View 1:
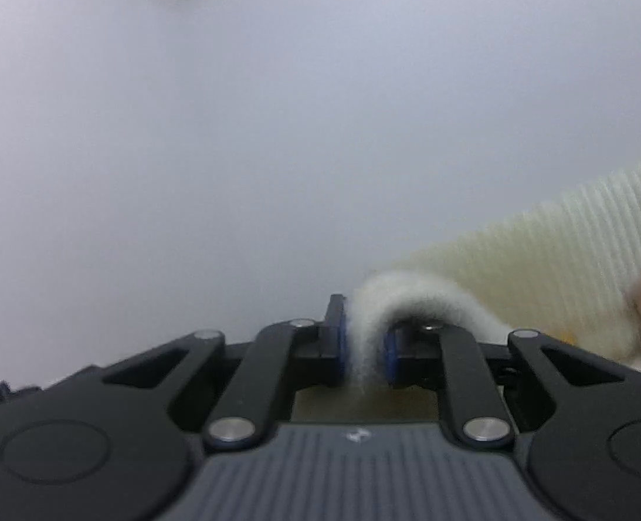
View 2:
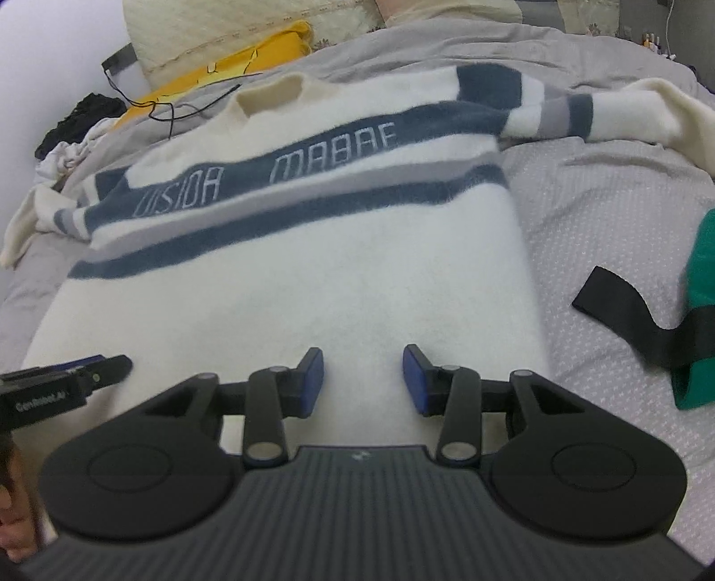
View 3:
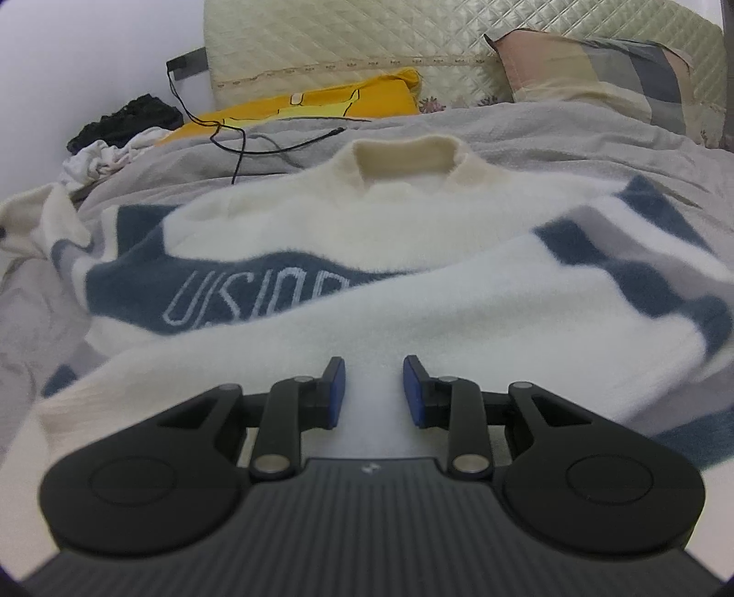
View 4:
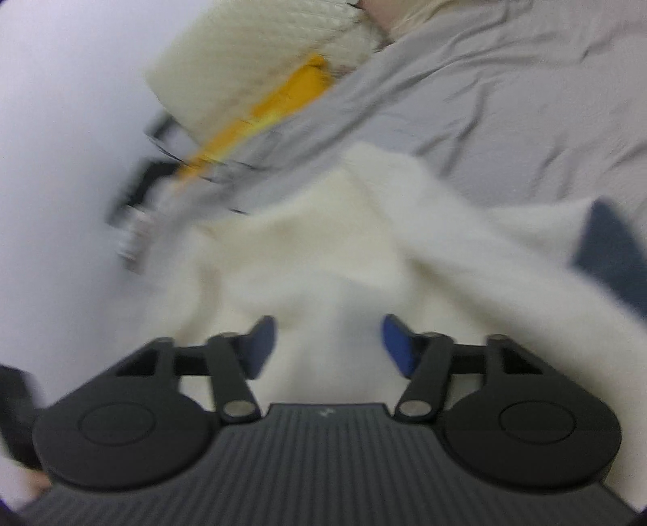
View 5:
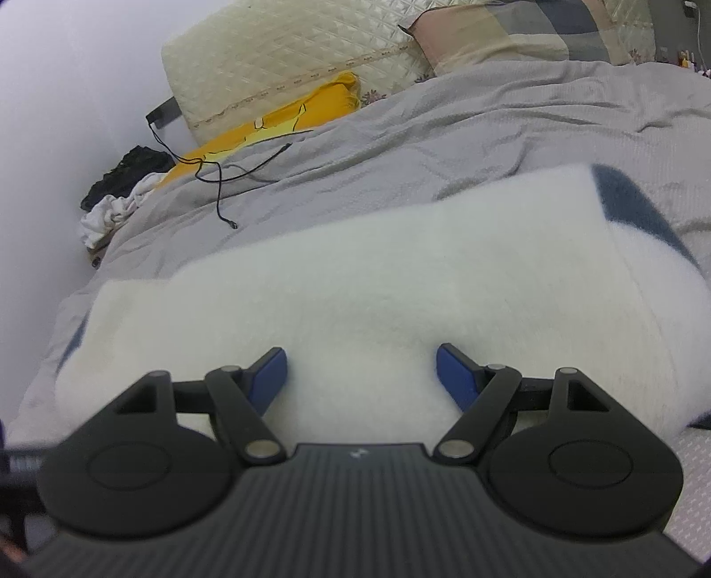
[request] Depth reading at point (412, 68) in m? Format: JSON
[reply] {"answer_m": 0.87}
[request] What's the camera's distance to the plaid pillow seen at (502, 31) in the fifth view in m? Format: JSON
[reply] {"answer_m": 0.64}
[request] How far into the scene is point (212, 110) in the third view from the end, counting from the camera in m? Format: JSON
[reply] {"answer_m": 0.95}
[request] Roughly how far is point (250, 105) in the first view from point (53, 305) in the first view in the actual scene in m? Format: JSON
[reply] {"answer_m": 1.09}
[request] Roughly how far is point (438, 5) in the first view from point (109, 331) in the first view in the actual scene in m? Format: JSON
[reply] {"answer_m": 1.54}
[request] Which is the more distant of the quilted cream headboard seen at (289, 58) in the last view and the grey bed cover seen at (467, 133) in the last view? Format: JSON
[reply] {"answer": "quilted cream headboard"}
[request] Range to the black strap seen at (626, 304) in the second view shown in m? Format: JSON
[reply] {"answer_m": 0.14}
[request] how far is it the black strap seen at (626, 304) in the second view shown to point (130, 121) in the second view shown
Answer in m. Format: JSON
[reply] {"answer_m": 0.96}
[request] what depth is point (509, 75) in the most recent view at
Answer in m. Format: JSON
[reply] {"answer_m": 0.55}
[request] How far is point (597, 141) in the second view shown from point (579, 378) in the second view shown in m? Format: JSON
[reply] {"answer_m": 0.27}
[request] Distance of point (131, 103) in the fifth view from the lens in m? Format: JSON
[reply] {"answer_m": 0.97}
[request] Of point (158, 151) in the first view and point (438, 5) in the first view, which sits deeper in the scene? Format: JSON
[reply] {"answer": "point (158, 151) in the first view"}
